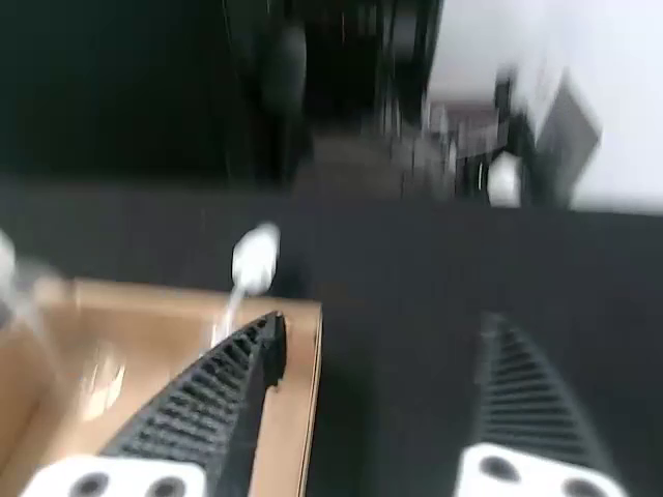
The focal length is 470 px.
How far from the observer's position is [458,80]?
160.9 centimetres

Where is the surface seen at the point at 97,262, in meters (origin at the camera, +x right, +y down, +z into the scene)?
(-0.154, 0.012, 0.320)

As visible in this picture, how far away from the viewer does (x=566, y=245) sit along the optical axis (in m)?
0.310

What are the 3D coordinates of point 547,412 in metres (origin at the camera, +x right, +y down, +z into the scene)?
(0.041, 0.031, 0.088)

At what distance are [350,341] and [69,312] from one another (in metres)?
0.153

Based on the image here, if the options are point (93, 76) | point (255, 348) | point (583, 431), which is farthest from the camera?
point (93, 76)

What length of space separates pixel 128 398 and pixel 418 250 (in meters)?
0.195

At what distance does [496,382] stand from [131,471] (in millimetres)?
71

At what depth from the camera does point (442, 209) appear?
13.22 inches

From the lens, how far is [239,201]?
350 mm

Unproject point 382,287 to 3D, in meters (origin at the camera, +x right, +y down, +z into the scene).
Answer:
(0.036, 0.027, 0.296)

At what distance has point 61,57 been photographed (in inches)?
17.71

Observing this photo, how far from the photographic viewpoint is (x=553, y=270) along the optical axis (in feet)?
0.978

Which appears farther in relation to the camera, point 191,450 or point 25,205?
point 25,205

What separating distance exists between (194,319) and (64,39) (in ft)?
1.132

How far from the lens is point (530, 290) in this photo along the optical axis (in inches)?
11.40

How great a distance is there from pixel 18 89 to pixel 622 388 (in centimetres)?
55.4

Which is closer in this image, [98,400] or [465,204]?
[98,400]

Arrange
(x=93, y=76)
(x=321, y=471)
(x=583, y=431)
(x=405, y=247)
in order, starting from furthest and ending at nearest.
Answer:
1. (x=93, y=76)
2. (x=405, y=247)
3. (x=321, y=471)
4. (x=583, y=431)

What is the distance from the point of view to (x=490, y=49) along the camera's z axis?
4.958 ft

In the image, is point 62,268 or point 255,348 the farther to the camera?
point 62,268

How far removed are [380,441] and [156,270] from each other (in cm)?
17.8

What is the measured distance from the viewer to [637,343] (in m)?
0.265
